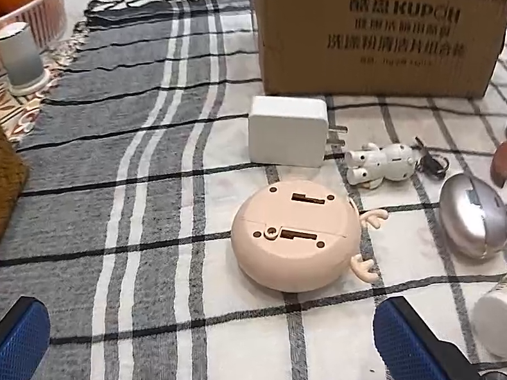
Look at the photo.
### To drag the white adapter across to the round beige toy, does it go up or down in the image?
down

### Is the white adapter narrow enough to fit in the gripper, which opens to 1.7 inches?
No

